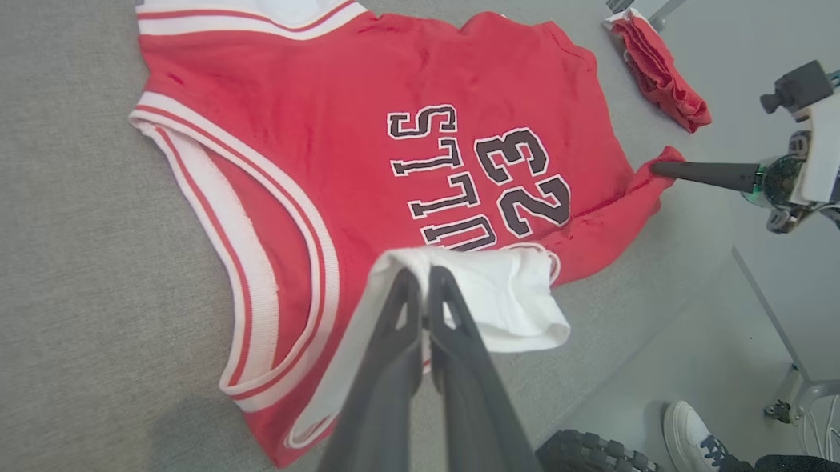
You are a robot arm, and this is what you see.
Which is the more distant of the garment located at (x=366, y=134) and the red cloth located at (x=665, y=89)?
The red cloth.
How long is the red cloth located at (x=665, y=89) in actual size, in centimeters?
19.0 cm.
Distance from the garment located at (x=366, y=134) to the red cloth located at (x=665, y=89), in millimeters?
434 mm.
